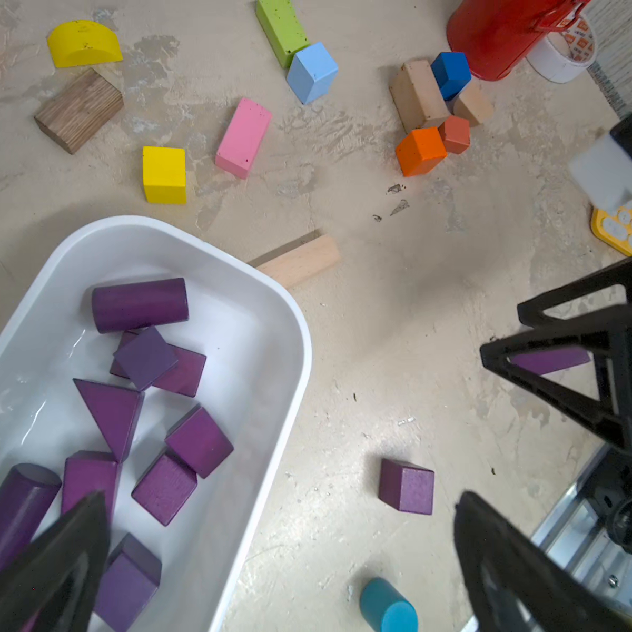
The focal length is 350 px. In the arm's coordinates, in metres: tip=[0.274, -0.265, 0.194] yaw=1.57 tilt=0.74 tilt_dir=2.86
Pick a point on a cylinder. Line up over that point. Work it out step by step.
Cylinder: at (133, 306)
Going straight down, the gripper lands at: (228, 441)
Gap right in the image ≈ -0.065 m
Gap up in the image ≈ 0.081 m
Image right, in the arm's axes = (cos(yaw), sin(yaw)) = (cos(1.57), sin(1.57)) = (0.001, 1.000)
Image up, in the arm's axes = (-sin(yaw), cos(yaw)) = (-1.000, 0.001)
Move = gap right · image right + gap up · image up = -0.065 · (0.001, 1.000) + 0.081 · (-1.000, 0.001) = (-0.081, -0.065) m
New position = tip + move = (0.274, -0.265) + (-0.081, -0.065) = (0.193, -0.330) m
Length of the move = √((-0.081)² + (-0.065)²) = 0.104 m
Lined up to begin with (within 0.02 m)? 0.104 ≥ 0.02, so no
